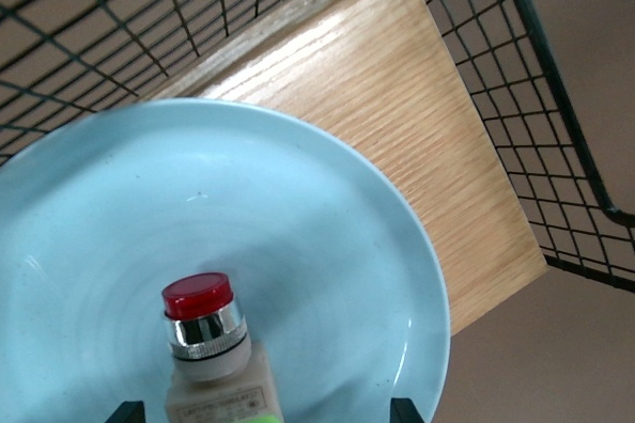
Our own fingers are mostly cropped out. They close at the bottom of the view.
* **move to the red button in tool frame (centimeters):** 2.3 to the left, 5.0 up, 2.5 back
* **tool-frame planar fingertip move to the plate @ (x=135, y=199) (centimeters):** 4.7 to the left, 8.2 up
